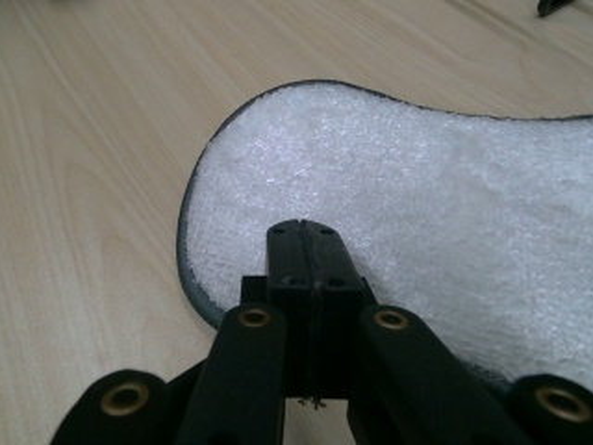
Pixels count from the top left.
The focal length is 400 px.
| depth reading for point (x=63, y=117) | 17.5 centimeters |
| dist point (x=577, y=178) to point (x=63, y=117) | 20.0 centimeters |
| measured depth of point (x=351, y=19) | 19.2 centimeters |
